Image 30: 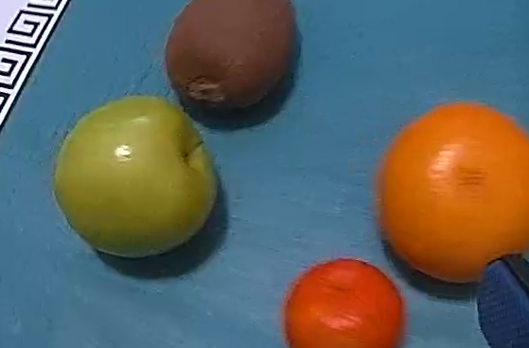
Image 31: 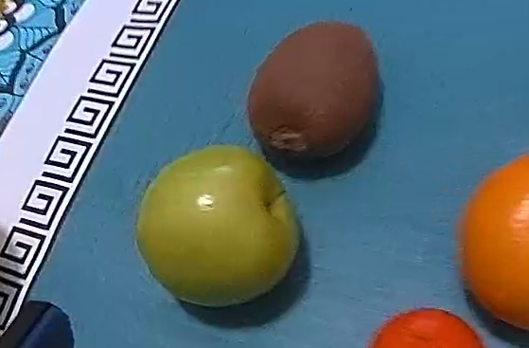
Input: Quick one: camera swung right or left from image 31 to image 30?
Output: right
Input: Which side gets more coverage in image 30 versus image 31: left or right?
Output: right
